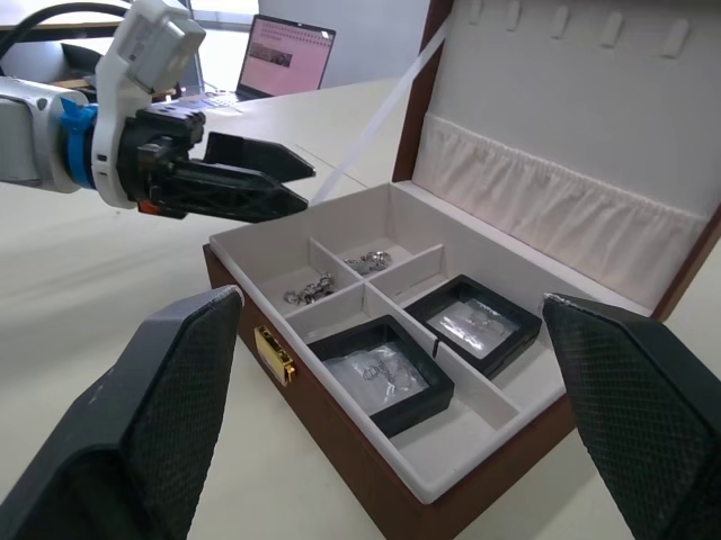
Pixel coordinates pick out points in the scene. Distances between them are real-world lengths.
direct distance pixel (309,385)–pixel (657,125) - 23 cm
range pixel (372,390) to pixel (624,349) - 19 cm
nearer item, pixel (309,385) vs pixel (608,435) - pixel (608,435)
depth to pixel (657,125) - 24 cm
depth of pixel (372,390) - 26 cm
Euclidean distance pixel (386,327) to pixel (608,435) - 21 cm
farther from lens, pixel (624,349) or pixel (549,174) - pixel (549,174)
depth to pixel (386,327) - 28 cm
